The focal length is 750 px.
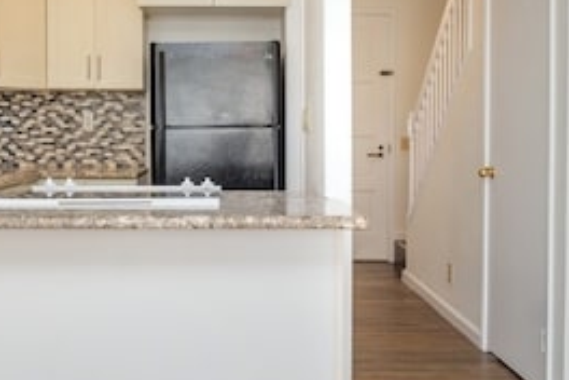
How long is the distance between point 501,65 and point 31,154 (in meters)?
2.78

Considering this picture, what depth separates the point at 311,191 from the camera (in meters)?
2.82

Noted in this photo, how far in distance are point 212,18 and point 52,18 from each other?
3.27 feet

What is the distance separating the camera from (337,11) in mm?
2483

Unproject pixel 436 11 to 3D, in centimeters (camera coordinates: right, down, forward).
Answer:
(127, -150, 628)

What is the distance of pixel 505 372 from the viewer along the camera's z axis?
3565 mm

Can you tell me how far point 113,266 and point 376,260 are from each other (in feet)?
14.6

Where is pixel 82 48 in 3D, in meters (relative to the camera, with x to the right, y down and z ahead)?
(-1.16, -0.81, 4.20)

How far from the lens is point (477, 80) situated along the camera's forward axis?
3891mm

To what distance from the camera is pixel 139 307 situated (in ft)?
7.43

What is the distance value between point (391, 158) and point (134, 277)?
440cm

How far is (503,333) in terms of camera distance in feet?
12.1

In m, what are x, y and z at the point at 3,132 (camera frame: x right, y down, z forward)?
(-1.73, -0.35, 4.50)

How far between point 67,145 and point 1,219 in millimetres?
2711

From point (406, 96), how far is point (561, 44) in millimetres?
3416

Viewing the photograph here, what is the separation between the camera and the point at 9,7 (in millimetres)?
4024

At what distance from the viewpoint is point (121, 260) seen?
2251mm

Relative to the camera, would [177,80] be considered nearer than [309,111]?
No

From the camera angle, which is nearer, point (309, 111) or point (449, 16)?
point (309, 111)

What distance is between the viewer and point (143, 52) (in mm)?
4318
